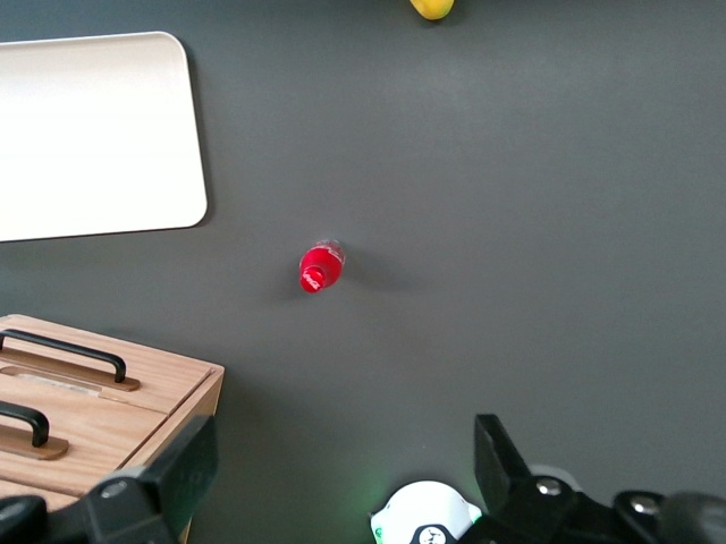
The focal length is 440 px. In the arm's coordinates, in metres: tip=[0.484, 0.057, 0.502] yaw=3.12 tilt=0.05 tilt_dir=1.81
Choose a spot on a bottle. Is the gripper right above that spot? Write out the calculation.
Bottle: pixel (321, 263)
Where the gripper would land: (358, 249)
Gap right in the image ≈ -0.045 m
Gap up in the image ≈ -0.003 m
Image right, in the arm's axes = (cos(yaw), sin(yaw)) = (cos(3.12), sin(3.12)) = (-1.000, 0.022)
Image up, in the arm's axes = (-sin(yaw), cos(yaw)) = (-0.022, -1.000)
Move = gap right · image right + gap up · image up = -0.045 · (-1.000, 0.022) + (-0.003) · (-0.022, -1.000) = (0.045, 0.002) m
Goal = tip + move = (0.484, 0.057) + (0.045, 0.002) = (0.529, 0.059) m
Length of the move = √(0.045² + 0.002²) = 0.045 m
Lined up (within 0.02 m)? 0.045 ≥ 0.02, so no
